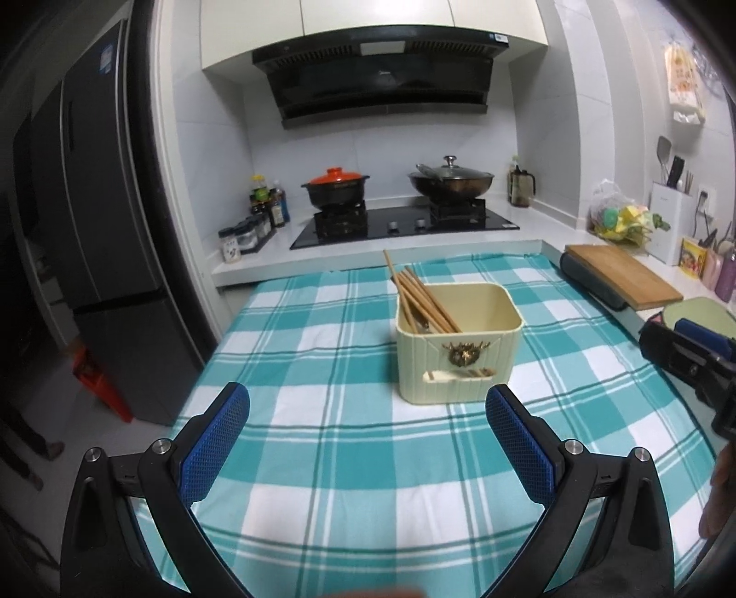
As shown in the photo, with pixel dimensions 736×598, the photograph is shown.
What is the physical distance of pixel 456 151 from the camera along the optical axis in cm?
111.0

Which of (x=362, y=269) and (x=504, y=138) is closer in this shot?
(x=362, y=269)

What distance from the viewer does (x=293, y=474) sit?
297mm

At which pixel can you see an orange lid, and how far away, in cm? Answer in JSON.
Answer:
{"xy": [334, 176], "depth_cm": 91.4}

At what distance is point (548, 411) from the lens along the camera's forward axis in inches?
12.53

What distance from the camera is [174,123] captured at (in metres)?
0.535

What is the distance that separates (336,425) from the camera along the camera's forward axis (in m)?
0.363

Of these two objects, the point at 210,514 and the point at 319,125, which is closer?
the point at 210,514

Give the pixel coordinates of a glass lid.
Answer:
[458,172]

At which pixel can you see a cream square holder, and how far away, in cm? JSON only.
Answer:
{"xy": [460, 349], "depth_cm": 31.4}

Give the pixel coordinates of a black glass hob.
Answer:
(404,225)

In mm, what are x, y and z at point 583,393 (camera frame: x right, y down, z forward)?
(333, 136, 323)

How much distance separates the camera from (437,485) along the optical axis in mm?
267

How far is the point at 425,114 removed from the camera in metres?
1.028

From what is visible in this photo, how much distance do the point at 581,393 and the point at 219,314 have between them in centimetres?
93.8

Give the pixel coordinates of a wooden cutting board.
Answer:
[625,276]

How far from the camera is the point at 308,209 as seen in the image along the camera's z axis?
4.143 ft

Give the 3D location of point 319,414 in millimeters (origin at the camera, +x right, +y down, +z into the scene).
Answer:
(-66, 157, 382)

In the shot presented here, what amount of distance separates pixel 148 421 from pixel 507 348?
1792 millimetres

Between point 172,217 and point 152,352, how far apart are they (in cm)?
58.9

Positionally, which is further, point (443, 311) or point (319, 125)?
point (319, 125)

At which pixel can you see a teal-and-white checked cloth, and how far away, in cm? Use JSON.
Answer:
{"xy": [322, 459], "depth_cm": 31.6}

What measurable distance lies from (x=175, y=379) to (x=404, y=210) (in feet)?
3.886
